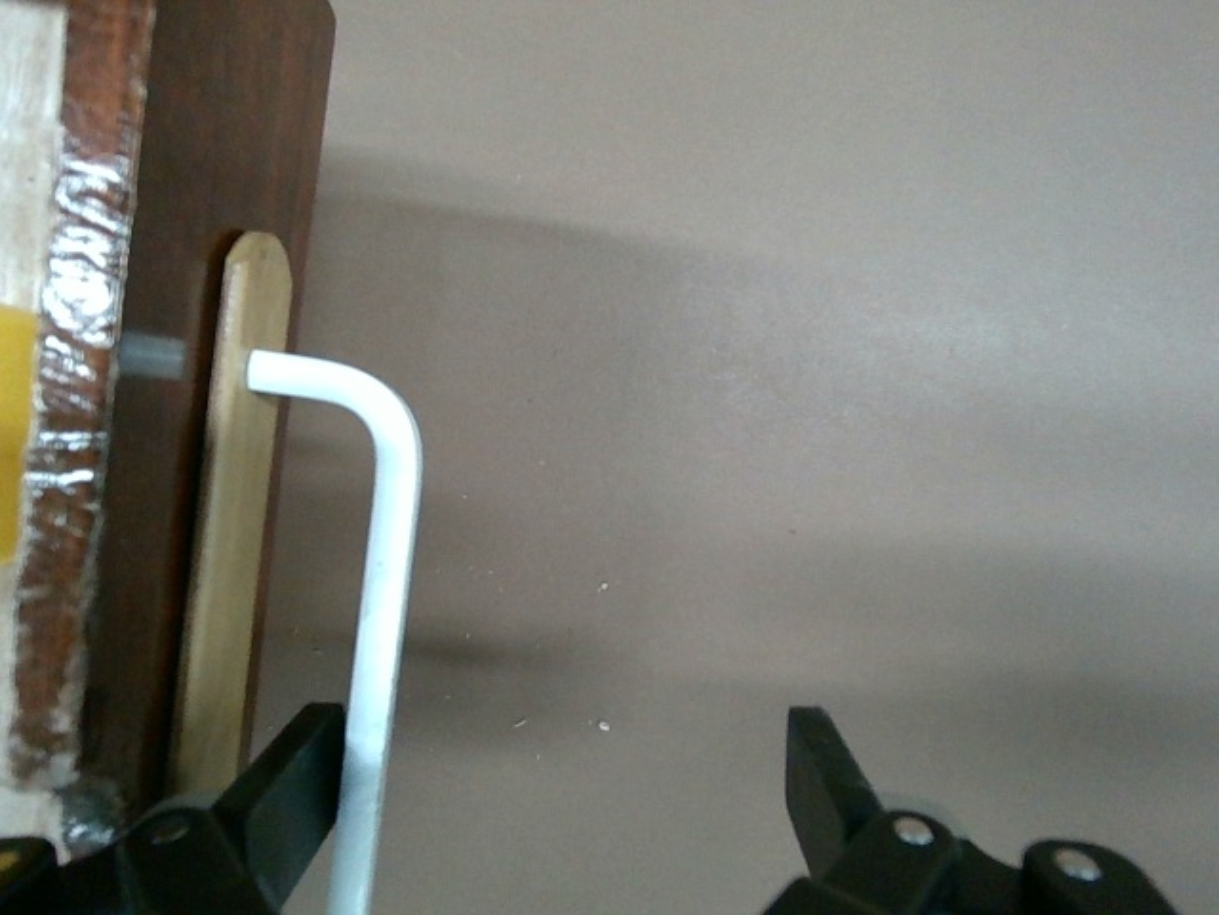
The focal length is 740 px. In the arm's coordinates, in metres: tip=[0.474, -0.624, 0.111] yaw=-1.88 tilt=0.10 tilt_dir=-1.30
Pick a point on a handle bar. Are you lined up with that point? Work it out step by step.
Handle bar: pixel (393, 630)
Where the gripper would land: (562, 618)
Offset right in the picture ≈ -0.032 m
Offset up in the picture ≈ 0.034 m
Picture right, in the arm's axes = (cos(yaw), sin(yaw)) = (cos(-1.88), sin(-1.88)) = (-0.304, -0.953)
Picture up, in the arm's axes = (-sin(yaw), cos(yaw)) = (0.953, -0.304)
Move = offset right × picture right + offset up × picture up = -0.032 × (-0.304, -0.953) + 0.034 × (0.953, -0.304) = (0.042, 0.020) m
Goal = tip + move = (0.474, -0.624) + (0.042, 0.020) = (0.516, -0.604) m
Distance to move = √(0.042² + 0.020²) = 0.047 m
Lined up (within 0.02 m)? 0.047 ≥ 0.02, so no
